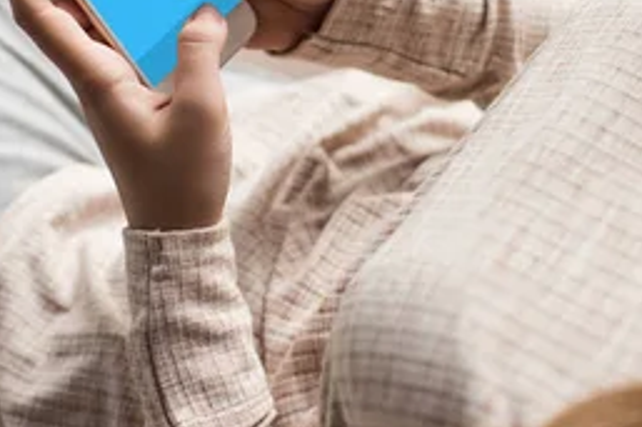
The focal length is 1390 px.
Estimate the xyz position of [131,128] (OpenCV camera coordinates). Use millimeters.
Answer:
(-93, -42, 679)

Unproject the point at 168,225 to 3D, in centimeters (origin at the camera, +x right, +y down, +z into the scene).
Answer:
(-7, 1, 68)

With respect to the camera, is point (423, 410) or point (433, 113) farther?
point (433, 113)

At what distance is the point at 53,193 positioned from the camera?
2.65 feet

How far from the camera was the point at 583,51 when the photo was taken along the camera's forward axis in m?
0.67

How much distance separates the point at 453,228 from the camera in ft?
1.95

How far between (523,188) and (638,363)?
0.09 metres

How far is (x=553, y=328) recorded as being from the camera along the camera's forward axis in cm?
57

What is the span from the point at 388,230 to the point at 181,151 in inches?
4.3

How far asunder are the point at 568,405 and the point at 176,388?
21 centimetres

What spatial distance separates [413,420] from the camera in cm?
55

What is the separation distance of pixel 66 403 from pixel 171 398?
93mm

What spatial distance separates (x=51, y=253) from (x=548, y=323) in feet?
1.07

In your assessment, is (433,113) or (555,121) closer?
(555,121)

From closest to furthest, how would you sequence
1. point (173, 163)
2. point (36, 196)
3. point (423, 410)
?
point (423, 410) → point (173, 163) → point (36, 196)

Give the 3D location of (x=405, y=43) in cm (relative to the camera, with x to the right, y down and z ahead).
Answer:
(5, -10, 80)

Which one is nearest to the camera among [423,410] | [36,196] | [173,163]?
[423,410]

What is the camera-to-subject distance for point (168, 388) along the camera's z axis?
26.3 inches

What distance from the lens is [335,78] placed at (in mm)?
883

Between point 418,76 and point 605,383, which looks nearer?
point 605,383

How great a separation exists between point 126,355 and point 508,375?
25 centimetres

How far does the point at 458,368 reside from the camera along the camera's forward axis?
0.55 metres

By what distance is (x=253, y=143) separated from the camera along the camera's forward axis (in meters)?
0.85
